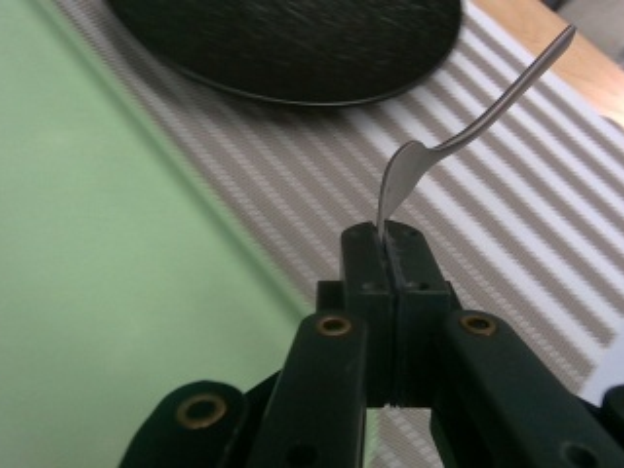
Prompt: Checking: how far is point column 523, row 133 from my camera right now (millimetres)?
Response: Looks like 245 millimetres.

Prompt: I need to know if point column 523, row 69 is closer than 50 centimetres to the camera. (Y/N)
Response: Y

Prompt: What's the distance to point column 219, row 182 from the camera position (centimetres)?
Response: That's 20.0 centimetres.

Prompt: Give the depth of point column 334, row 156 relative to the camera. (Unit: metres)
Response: Depth: 0.217 metres.

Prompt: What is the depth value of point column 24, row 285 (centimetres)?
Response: It's 16.7 centimetres away.

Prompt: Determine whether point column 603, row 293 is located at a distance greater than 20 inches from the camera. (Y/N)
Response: N

